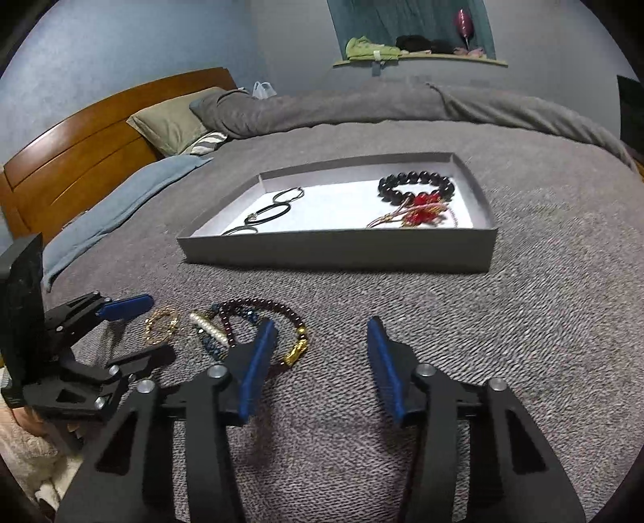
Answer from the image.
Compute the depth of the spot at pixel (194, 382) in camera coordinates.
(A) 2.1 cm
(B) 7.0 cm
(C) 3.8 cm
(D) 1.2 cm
B
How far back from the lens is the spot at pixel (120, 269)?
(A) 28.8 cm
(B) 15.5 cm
A
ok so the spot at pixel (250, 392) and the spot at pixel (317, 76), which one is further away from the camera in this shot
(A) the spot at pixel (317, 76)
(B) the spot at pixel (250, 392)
A
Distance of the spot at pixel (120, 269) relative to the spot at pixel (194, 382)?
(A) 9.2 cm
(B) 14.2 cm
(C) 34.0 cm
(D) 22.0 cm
C
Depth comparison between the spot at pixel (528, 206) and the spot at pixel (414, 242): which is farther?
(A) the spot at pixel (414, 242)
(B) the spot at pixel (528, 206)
B
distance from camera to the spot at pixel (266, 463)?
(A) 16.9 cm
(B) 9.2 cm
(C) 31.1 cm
B
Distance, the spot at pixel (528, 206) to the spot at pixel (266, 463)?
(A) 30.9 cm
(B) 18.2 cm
A
